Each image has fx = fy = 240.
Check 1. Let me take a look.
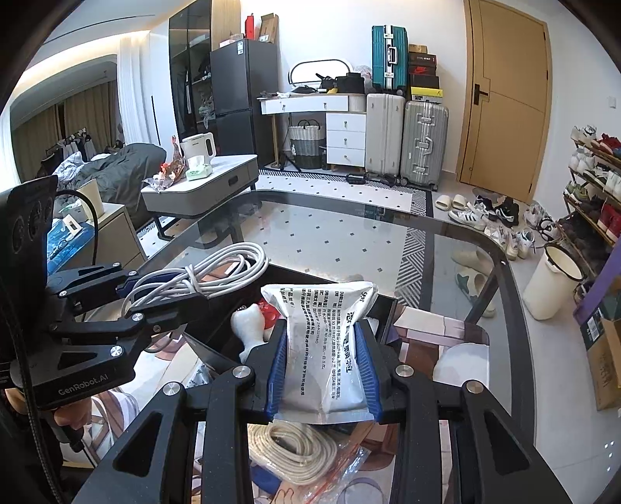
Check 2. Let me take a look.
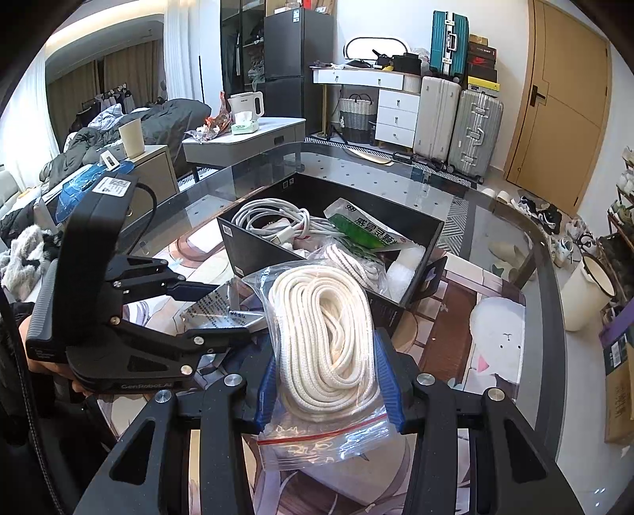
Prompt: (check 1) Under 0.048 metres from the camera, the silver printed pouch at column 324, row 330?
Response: No

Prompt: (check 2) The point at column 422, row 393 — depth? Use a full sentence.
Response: In camera coordinates, the point at column 422, row 393 has a depth of 0.069 metres.

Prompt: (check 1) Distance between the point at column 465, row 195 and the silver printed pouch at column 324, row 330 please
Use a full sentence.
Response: The silver printed pouch at column 324, row 330 lies at a distance from the point at column 465, row 195 of about 2.144 metres.

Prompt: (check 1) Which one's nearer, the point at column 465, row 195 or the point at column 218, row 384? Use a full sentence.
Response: Of the point at column 465, row 195 and the point at column 218, row 384, the one in front from the camera's view is the point at column 218, row 384.

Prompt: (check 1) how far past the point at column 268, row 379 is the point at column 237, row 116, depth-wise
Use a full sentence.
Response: The additional distance from the camera to the point at column 237, row 116, beyond the point at column 268, row 379, is 1.831 metres.

